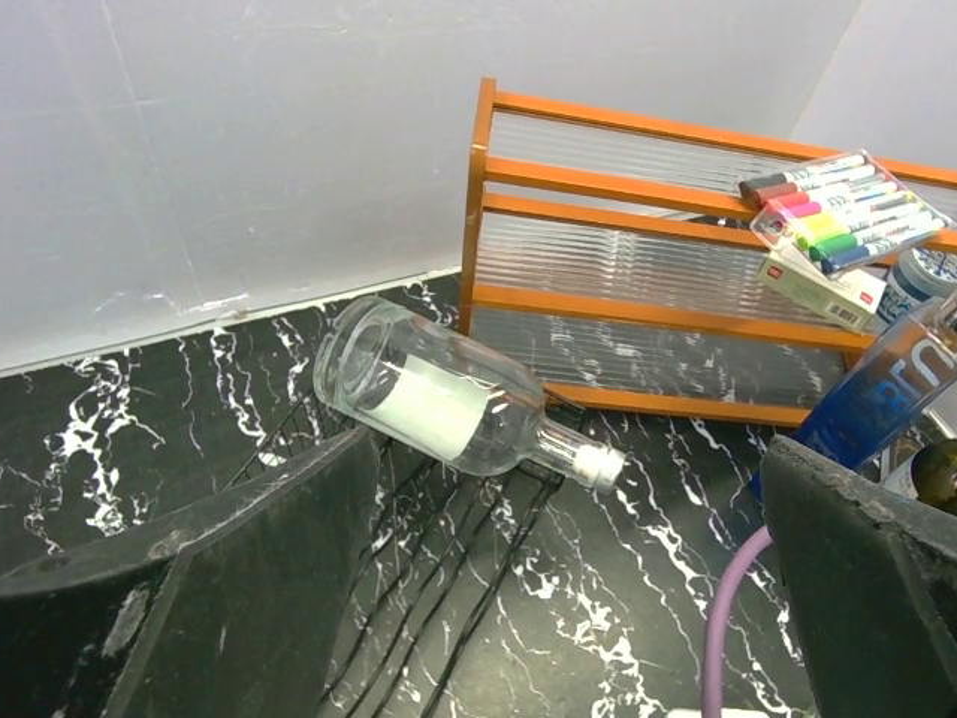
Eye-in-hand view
- When the blue bottle near <932, 347> is dragged toward the photo's centre, which side of it trails, left or right?
- right
- Should the camera pan right to bring the dark wine bottle near <953, 477> to the centre of the shot?
- yes
- Trimming a strip off just one side edge, which side, right or left, would you crop to cut out the labelled bottle near <411, 377> but keep the blue bottle near <932, 347>?
- left
- Does nudging the dark wine bottle near <953, 477> on its right side, as the camera sees it, move it farther or closer, relative to the labelled bottle near <411, 377>?
- closer
